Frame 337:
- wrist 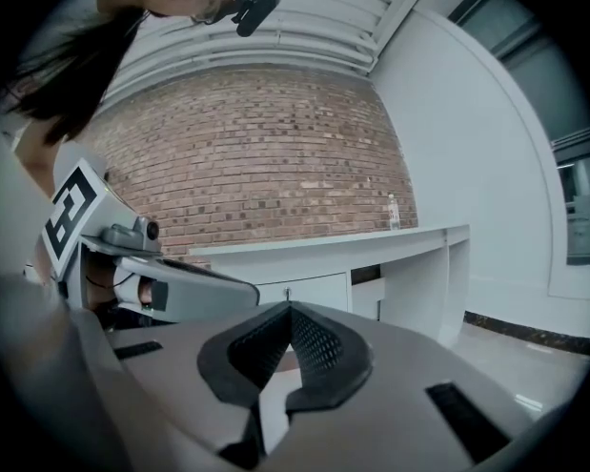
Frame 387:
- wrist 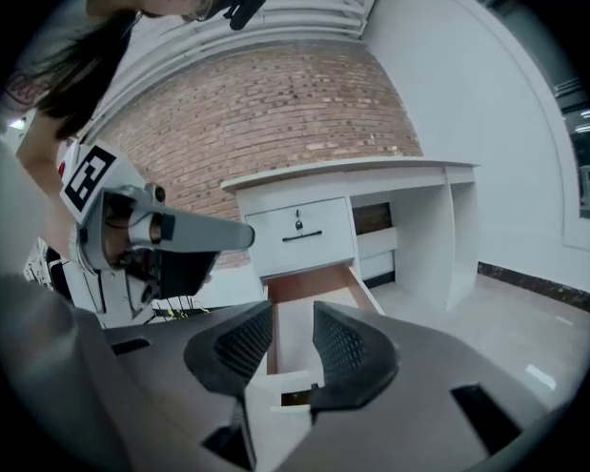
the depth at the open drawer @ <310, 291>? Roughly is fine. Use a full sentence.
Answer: In this image, the depth of the open drawer @ <310, 291> is roughly 19 inches.
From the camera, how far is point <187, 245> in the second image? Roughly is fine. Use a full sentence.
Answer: From the lens, point <187, 245> in the second image is about 4 inches away.
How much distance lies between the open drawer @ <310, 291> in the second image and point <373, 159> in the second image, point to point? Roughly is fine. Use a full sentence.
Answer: The direct distance between the open drawer @ <310, 291> in the second image and point <373, 159> in the second image works out to 18 inches.
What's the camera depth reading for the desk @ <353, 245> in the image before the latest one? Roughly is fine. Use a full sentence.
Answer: The desk @ <353, 245> in the image before the latest one appears at a camera distance of 14 inches.
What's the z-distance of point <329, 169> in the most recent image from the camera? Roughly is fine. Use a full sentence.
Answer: The camera sees point <329, 169> in the most recent image at a depth of 14 inches.
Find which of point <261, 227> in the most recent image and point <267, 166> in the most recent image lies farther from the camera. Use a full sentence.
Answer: In terms of distance to the camera, between point <261, 227> in the most recent image and point <267, 166> in the most recent image the larger belongs to point <267, 166> in the most recent image.
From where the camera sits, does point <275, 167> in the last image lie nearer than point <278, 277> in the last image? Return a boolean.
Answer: False
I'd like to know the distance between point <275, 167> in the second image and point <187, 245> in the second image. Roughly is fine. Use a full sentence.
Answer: A string stretched from point <275, 167> in the second image to point <187, 245> in the second image would measure 37 inches.
